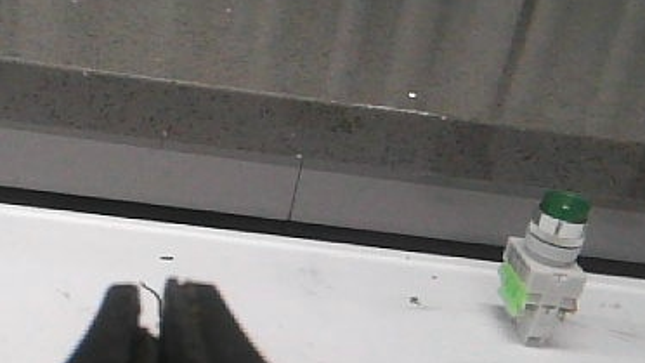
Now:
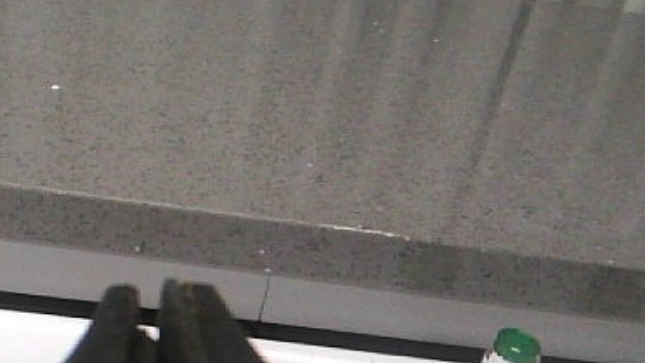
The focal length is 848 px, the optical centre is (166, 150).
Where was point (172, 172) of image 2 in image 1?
[198, 62]
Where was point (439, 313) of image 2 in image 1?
[476, 207]
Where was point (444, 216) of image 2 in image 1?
[479, 103]
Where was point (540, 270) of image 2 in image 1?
[581, 151]
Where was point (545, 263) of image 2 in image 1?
[586, 142]
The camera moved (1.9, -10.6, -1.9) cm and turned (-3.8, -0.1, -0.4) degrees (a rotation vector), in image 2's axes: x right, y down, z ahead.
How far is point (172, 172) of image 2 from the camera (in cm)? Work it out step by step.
Same point in image 1: (198, 62)
Lens distortion: small
Corrected for the turn = (198, 62) rotated by (3.8, 0.1, 0.4) degrees = (201, 5)
Shift in y = 5 − 172 = -167 px
Pixels from centre = 5 − 150 = -145 px
Depth = (focal length × move down − pixels from centre × move ahead) / shift = (848 × (-10.6) − (-145) × (-1.9)) / (-167) = (-8988.8 − 275.5) / (-167) = -9264.3 / (-167) = 55.5 cm
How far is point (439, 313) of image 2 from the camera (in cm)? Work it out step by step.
Same point in image 1: (476, 207)
Lens distortion: small
Corrected for the turn = (476, 207) rotated by (3.8, 0.1, 0.4) degrees = (477, 153)
Shift in y = 153 − 313 = -160 px
Pixels from centre = 153 − 150 = 3 px
Depth = (focal length × move down − pixels from centre × move ahead) / shift = (848 × (-10.6) − 3 × (-1.9)) / (-160) = (-8988.8 − (-5.7)) / (-160) = -8983.1 / (-160) = 56.1 cm
